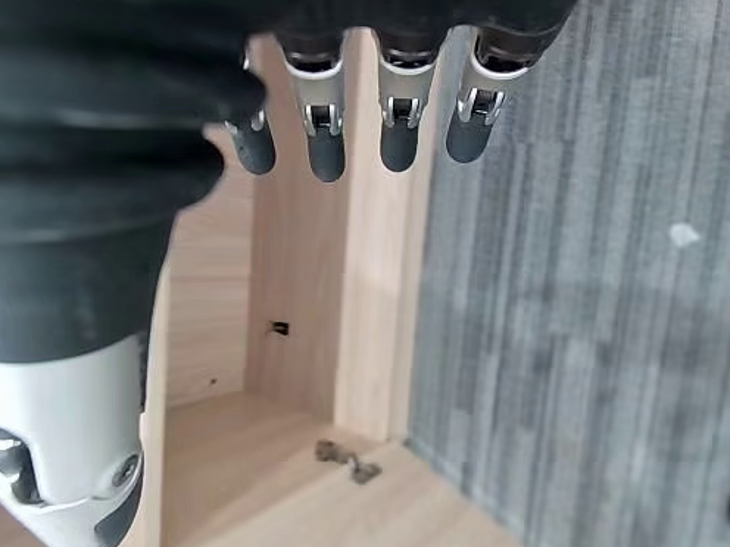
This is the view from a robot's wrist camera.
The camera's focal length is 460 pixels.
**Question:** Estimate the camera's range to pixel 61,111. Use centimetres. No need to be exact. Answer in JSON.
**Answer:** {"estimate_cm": 4}

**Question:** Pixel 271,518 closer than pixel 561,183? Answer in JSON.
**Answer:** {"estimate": true}

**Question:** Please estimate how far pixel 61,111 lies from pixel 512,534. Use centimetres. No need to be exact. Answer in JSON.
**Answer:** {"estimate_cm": 71}

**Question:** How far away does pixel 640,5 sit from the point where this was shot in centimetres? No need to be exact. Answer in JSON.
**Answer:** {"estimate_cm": 59}

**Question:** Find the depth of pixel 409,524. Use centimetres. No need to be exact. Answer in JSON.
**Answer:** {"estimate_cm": 57}

